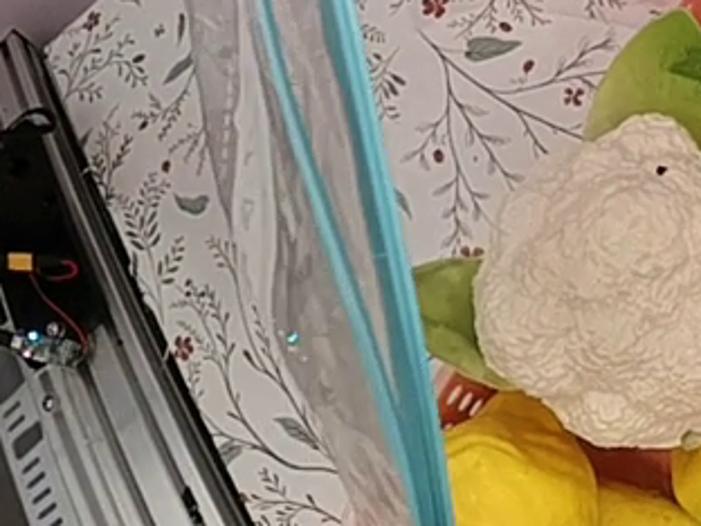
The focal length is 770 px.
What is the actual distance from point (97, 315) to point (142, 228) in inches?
2.47

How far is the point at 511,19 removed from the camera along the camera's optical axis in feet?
1.380

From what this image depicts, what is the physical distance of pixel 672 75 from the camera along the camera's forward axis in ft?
0.830

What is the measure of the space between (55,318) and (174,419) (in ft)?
0.364

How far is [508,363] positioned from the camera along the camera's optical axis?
0.226 meters

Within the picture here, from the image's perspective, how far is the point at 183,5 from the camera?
1.745 feet

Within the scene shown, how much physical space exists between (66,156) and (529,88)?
1.055 feet

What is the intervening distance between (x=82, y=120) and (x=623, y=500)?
17.43 inches

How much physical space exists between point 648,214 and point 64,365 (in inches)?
14.63

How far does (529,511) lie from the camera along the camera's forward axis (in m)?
0.244

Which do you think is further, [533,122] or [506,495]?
[533,122]

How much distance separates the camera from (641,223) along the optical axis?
0.207 m

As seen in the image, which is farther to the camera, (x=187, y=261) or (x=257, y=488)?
(x=187, y=261)

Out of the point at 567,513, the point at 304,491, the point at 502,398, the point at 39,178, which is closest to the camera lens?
the point at 567,513

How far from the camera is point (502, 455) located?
254 millimetres

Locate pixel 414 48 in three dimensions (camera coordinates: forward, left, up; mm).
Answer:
(439, -38, 126)

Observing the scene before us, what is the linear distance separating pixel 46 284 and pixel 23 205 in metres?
0.053

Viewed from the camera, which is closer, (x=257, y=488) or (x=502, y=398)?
(x=502, y=398)

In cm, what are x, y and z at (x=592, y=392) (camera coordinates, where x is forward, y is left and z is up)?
(22.3, -7.3, -3.9)

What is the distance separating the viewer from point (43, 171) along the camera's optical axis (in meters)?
0.515

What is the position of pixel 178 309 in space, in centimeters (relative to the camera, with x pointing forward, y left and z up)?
(44.4, 10.1, -2.7)

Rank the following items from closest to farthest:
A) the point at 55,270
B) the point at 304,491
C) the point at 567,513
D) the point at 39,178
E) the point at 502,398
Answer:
the point at 567,513 → the point at 502,398 → the point at 304,491 → the point at 55,270 → the point at 39,178

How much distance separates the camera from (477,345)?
0.257m
